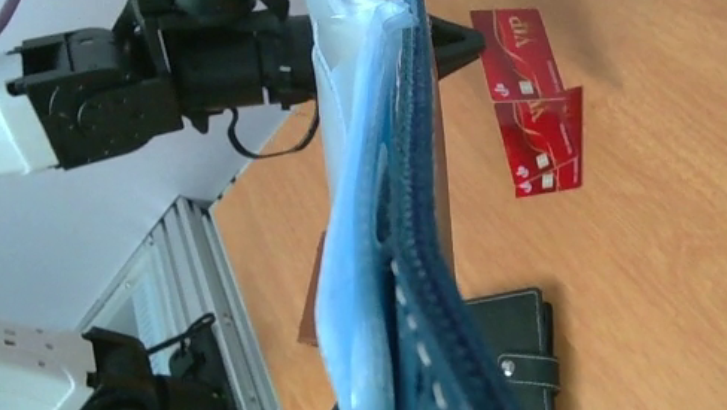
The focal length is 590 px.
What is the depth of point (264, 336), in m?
0.579
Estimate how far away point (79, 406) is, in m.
0.462
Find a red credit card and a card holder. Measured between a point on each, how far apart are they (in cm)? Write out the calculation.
Red credit card: at (540, 114), depth ≈ 46.0 cm
Card holder: at (516, 321), depth ≈ 39.0 cm
Gap in the image plane ≈ 15.2 cm
Depth gap = 46.0 − 39.0 = 7.0 cm
Total distance = √(gap in the image plane² + depth gap²) = √(15.2² + 7.0²) = 16.7 cm
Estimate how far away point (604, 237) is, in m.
0.393
